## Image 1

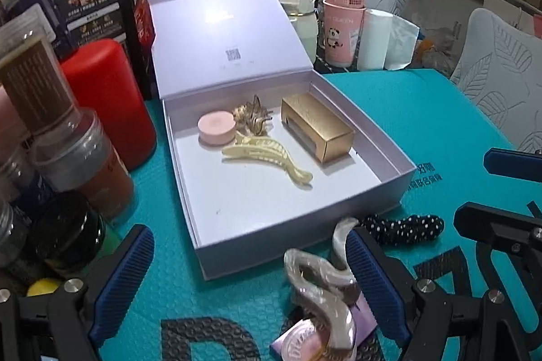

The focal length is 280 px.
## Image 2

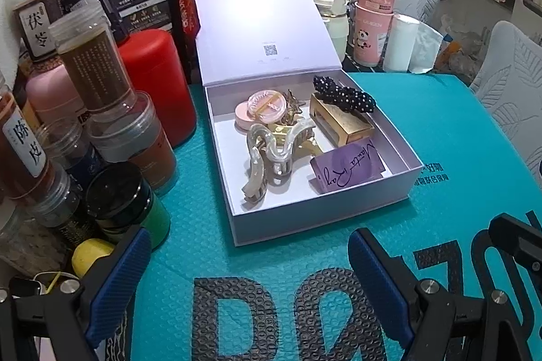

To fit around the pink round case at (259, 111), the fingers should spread 2.2 inches.
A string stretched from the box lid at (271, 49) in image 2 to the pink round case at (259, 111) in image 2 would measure 4.3 inches.
